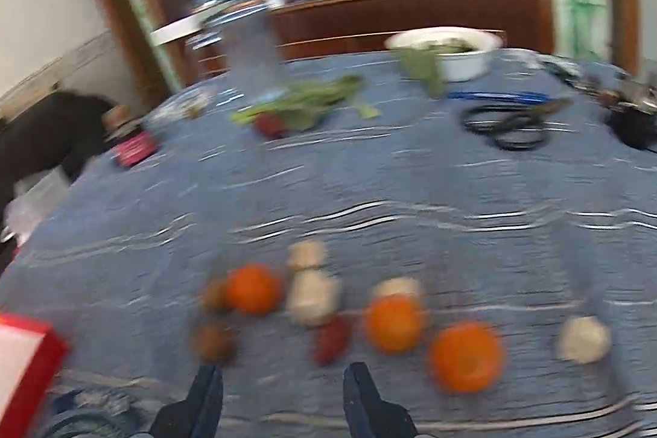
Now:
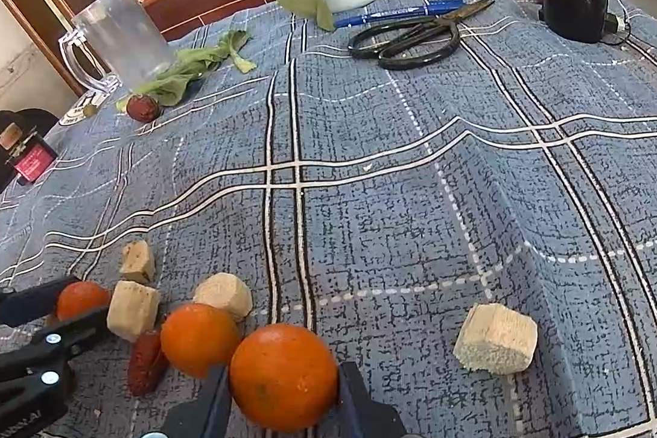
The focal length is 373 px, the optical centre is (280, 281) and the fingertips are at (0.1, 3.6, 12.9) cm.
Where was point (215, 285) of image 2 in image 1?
[402, 287]
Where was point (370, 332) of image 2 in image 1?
[503, 332]
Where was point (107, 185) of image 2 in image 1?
[243, 186]
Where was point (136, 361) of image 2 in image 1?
[322, 337]
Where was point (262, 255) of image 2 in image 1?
[424, 271]
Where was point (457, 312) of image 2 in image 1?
[556, 325]
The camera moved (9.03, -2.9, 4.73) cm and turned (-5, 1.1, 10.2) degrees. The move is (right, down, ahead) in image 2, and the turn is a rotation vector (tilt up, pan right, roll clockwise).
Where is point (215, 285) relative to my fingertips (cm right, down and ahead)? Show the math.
Same point in image 1: (402, 287)
Lens distortion: small
With the camera's turn undone = (402, 287) rotated by (5, -1.1, -10.2) degrees = (391, 234)
Shift in x = 391 − 215 = 176 px
Pixels from centre = 391 − 280 = 111 px
Depth = (focal length × move right − pixels from centre × move ahead) / shift = (373 × 9.03 − 111 × 4.73) / 176 = (3368.19 − 525.03) / 176 = 2843.16 / 176 = 16.2 cm
Right of the camera = (x − centre x) × depth / focal length = (215 − 280) × 16.2 / 373 = -2.8 cm
Down from the camera = (y − centre y) × depth / focal length = (285 − 281) × 16.2 / 373 = 0.2 cm
From the fingertips = (right, down, depth) − fingertips = (-2.8, 0.2, 16.2) − (0.1, 3.6, 12.9) = (-2.9, -3.4, 3.3) cm
If I closed now, would that point be between the fingertips? no
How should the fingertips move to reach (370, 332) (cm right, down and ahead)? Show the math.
Same point in image 1: (503, 332)
Lens distortion: too large to triangulate
Estimated depth ≈ 13.4 cm
Right of the camera = (x − centre x) × depth / focal length = (370 − 280) × 13.4 / 373 = 3.2 cm
Down from the camera = (y − centre y) × depth / focal length = (332 − 281) × 13.4 / 373 = 1.8 cm
From the fingertips = (right, down, depth) − fingertips = (3.2, 1.8, 13.4) − (0.1, 3.6, 12.9) = (3.1, -1.8, 0.5) cm
If I closed now, would that point be between the fingertips? maybe
